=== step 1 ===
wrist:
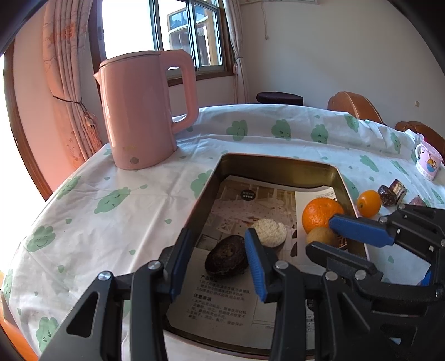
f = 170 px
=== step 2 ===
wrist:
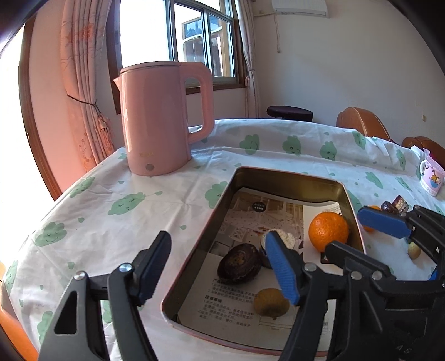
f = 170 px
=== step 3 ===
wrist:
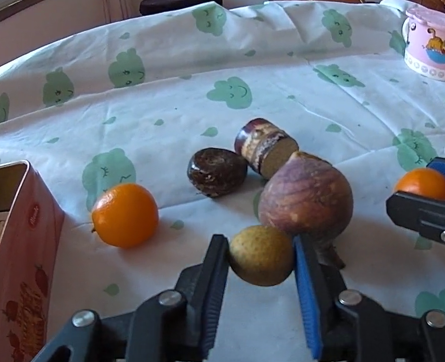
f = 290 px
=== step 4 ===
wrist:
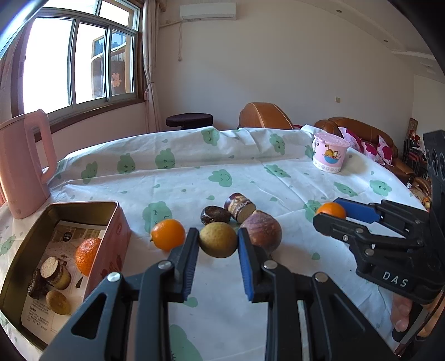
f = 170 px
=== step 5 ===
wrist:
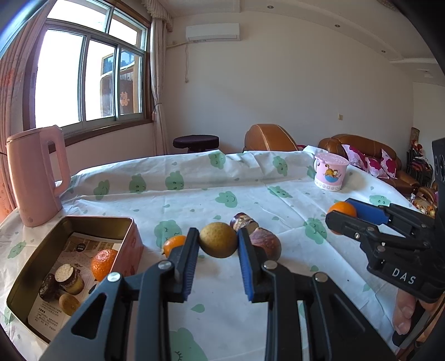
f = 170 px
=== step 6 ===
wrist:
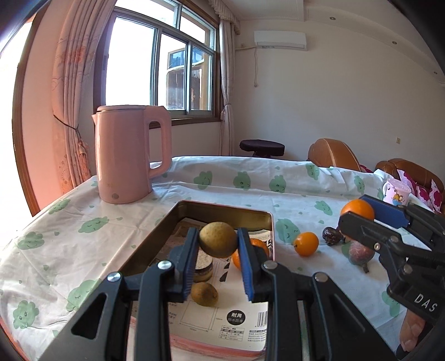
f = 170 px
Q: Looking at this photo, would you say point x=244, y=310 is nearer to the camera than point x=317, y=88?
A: Yes
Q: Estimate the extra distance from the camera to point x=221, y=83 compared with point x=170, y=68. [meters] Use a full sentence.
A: The distance from the camera to point x=221, y=83 exceeds that to point x=170, y=68 by 0.667m.
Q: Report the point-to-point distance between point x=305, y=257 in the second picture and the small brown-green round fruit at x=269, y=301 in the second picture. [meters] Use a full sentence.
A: From point x=305, y=257 in the second picture to the small brown-green round fruit at x=269, y=301 in the second picture it is 0.073m.
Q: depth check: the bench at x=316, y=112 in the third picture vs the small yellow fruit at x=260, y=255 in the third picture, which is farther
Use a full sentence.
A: Between the bench at x=316, y=112 in the third picture and the small yellow fruit at x=260, y=255 in the third picture, the object deeper in the scene is the bench.
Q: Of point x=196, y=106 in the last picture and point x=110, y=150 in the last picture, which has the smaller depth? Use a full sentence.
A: Comparing point x=196, y=106 in the last picture and point x=110, y=150 in the last picture, the smaller distance from the camera belongs to point x=110, y=150 in the last picture.
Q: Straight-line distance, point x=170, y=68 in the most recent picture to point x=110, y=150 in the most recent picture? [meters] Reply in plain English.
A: Straight-line distance, point x=170, y=68 in the most recent picture to point x=110, y=150 in the most recent picture: 1.586m.
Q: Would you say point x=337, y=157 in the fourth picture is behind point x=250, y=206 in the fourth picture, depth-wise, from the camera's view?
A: Yes
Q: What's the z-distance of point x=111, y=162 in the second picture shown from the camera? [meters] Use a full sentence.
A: The camera is separated from point x=111, y=162 in the second picture shown by 0.336m.
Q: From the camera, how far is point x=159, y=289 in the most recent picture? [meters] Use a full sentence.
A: The distance from the camera to point x=159, y=289 in the most recent picture is 0.062m.
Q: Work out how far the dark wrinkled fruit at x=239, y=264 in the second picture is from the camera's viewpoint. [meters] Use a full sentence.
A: The distance between the camera and the dark wrinkled fruit at x=239, y=264 in the second picture comes out to 0.132m.
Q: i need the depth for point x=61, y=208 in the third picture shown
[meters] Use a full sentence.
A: The range from the camera to point x=61, y=208 in the third picture shown is 0.191m.
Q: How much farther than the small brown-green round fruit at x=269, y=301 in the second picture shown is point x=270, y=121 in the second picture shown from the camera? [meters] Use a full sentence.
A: Point x=270, y=121 in the second picture shown is farther from the camera than the small brown-green round fruit at x=269, y=301 in the second picture shown by 0.272m.
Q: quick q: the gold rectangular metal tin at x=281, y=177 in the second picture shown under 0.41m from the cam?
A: Yes
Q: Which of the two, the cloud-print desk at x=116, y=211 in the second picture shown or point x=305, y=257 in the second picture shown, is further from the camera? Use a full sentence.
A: Of the cloud-print desk at x=116, y=211 in the second picture shown and point x=305, y=257 in the second picture shown, the one with the larger depth is the cloud-print desk at x=116, y=211 in the second picture shown.
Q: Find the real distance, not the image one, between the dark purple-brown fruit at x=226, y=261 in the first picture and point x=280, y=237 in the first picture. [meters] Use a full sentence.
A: The 3D distance between the dark purple-brown fruit at x=226, y=261 in the first picture and point x=280, y=237 in the first picture comes to 0.047m.
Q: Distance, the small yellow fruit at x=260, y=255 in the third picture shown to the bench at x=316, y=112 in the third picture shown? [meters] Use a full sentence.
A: The small yellow fruit at x=260, y=255 in the third picture shown and the bench at x=316, y=112 in the third picture shown sit about 0.179m from each other.
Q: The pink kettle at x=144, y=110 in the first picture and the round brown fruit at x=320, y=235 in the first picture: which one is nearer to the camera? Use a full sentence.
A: Between the pink kettle at x=144, y=110 in the first picture and the round brown fruit at x=320, y=235 in the first picture, the one more in the foreground is the round brown fruit.
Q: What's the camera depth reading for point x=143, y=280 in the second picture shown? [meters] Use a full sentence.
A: The camera sees point x=143, y=280 in the second picture shown at a depth of 0.067m.
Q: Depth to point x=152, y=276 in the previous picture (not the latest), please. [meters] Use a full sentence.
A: Looking through the camera, point x=152, y=276 in the previous picture (not the latest) is about 0.069m away.
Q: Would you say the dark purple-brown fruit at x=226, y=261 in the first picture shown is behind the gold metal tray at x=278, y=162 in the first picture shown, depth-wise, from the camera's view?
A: No
